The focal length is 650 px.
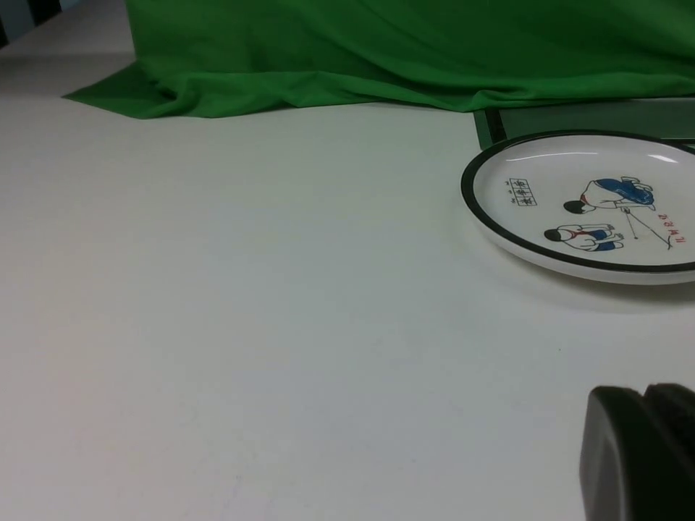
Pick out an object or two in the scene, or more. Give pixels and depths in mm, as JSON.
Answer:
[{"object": "worktop", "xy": [208, 290], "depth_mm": 386}]

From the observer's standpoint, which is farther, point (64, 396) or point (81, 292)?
point (81, 292)

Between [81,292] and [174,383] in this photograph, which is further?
[81,292]

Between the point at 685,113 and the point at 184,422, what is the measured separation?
1.618 ft

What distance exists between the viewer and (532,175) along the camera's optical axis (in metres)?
0.469

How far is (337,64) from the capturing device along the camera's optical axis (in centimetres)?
61.6

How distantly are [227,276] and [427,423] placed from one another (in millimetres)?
163

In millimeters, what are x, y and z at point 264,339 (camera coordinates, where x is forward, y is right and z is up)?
(347, -44, -42)

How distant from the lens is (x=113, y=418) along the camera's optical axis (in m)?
0.307

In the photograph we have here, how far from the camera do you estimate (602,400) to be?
106mm

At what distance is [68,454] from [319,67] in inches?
17.04

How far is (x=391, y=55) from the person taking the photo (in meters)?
0.606

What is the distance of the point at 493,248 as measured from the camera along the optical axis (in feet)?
1.335

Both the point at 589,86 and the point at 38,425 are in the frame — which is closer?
the point at 38,425

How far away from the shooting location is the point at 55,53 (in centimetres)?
79.1

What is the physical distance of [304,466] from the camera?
0.277 m

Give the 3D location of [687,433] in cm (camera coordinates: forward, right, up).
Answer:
(9.5, 5.1, -2.6)

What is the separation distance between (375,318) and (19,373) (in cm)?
18.1
